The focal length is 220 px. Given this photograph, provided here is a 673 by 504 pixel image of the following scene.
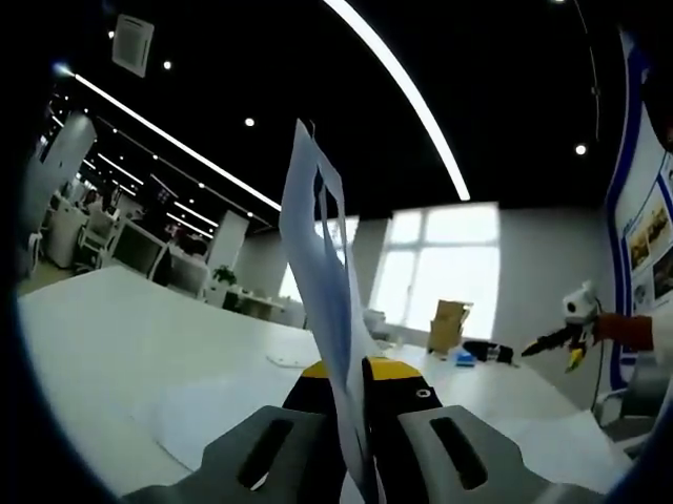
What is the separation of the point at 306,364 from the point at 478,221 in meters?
2.891

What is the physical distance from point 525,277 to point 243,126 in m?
4.396

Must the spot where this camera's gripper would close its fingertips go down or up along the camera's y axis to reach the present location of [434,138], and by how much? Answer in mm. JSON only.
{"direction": "up", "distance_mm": 1119}

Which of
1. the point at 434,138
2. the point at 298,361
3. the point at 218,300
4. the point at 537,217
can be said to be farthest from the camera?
the point at 218,300

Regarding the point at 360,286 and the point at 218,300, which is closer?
the point at 218,300

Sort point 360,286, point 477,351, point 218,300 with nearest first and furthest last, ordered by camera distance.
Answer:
point 477,351
point 218,300
point 360,286

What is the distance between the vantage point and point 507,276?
84.06 inches

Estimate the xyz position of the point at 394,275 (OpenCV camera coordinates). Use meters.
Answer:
(0.543, 0.317, 3.111)

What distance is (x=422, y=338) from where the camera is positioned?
2.488 m

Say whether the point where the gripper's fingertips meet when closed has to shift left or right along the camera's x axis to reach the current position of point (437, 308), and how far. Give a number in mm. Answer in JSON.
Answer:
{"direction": "right", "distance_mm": 665}

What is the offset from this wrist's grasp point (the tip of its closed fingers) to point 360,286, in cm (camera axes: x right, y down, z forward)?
(5.7, 45.2, 324.8)

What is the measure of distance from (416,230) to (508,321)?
6.050 ft

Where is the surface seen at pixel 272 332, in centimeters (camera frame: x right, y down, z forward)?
(-30.5, 28.8, 73.1)

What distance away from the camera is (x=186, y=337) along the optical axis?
28.5 centimetres

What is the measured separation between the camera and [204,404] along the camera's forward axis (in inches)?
5.33

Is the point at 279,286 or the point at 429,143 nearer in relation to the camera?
the point at 429,143

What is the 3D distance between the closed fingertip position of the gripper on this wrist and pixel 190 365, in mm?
243

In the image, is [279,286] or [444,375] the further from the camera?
[279,286]

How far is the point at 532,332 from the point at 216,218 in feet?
24.709

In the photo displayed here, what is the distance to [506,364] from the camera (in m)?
1.113

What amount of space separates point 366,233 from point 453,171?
6.403 ft

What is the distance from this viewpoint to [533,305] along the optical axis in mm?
1802

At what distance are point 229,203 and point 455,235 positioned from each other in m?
5.307

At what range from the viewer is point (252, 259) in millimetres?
6165

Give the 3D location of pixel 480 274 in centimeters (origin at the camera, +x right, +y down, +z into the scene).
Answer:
(148.4, 25.6, 236.6)

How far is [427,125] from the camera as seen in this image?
5.434 feet

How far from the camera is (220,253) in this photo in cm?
489.5
